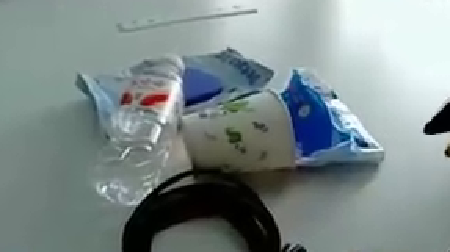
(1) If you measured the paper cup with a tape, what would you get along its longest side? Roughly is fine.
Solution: 0.08 m
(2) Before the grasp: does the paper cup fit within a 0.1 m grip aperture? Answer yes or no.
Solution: yes
